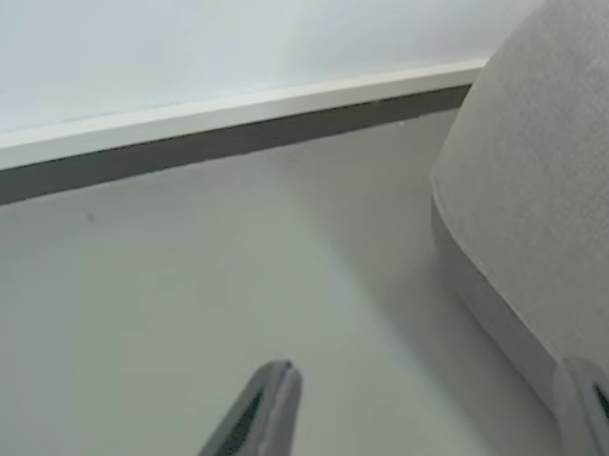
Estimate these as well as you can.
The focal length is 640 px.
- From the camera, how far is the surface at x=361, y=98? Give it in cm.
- 75 cm.
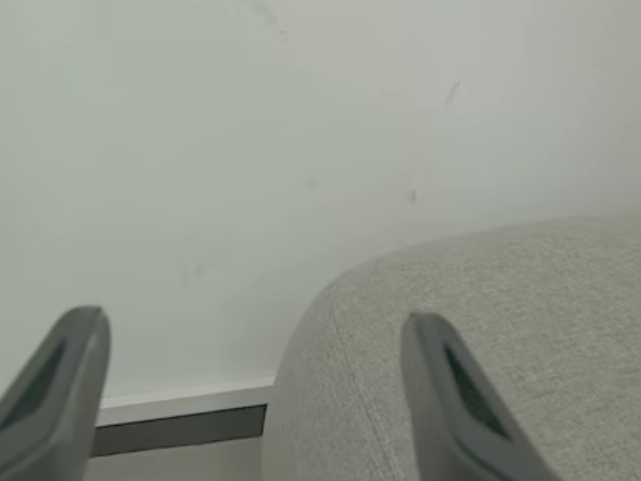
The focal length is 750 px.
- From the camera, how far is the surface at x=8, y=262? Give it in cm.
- 63 cm.
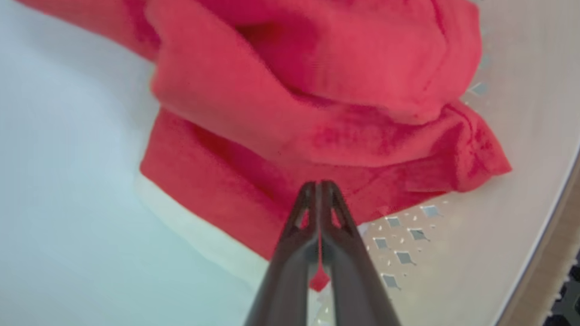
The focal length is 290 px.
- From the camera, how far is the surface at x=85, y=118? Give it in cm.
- 14 cm.
